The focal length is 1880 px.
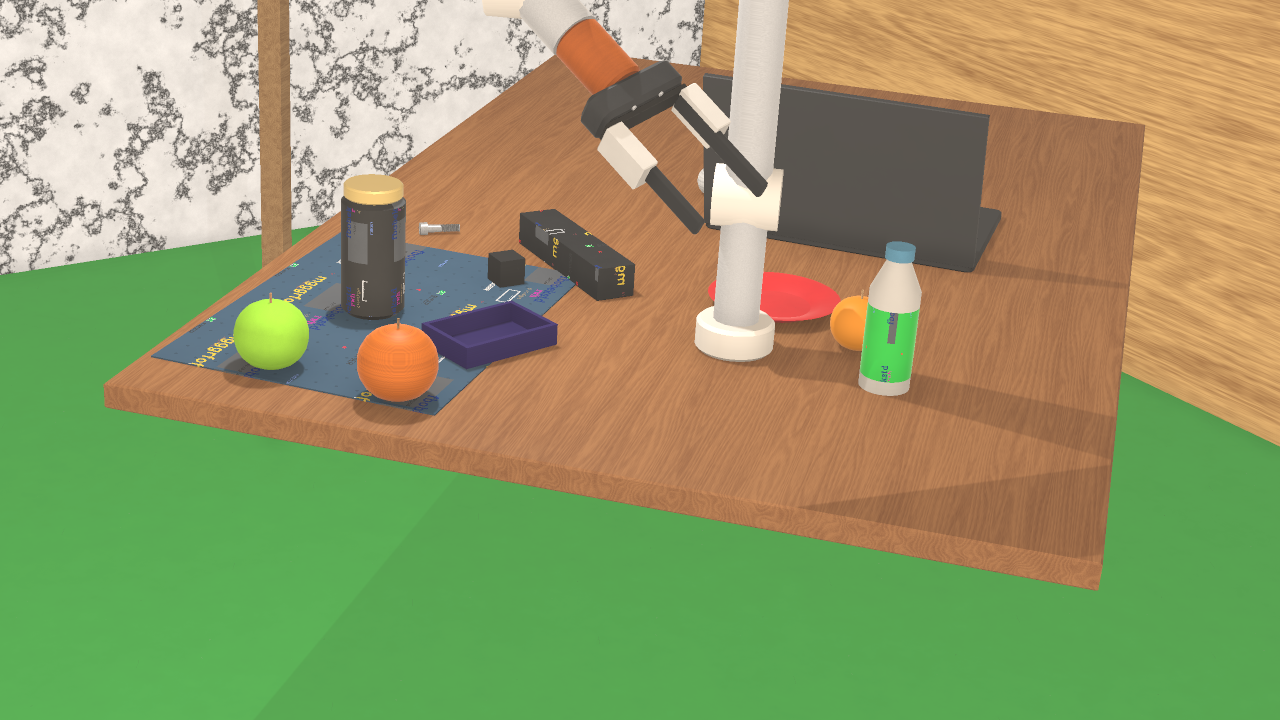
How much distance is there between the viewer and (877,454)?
1.83m

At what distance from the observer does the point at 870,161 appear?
2.27 meters

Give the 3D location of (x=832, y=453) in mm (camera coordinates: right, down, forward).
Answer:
(187, 91, 1825)

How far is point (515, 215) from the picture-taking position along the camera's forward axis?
2408 mm

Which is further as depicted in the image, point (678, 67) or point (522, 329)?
point (678, 67)

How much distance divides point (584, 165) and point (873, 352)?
0.79 metres

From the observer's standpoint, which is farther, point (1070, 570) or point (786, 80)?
point (786, 80)

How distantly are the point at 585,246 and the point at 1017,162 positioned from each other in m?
0.85

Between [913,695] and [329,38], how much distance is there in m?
2.53

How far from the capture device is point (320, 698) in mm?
2982

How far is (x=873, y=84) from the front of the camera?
4945 millimetres

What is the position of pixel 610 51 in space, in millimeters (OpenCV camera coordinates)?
(-26, -277, 1685)

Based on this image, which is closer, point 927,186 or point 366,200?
point 366,200

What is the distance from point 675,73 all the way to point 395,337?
0.38 m

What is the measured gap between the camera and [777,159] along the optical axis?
2310 mm

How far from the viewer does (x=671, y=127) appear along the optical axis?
9.247 ft

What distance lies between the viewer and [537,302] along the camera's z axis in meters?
2.13
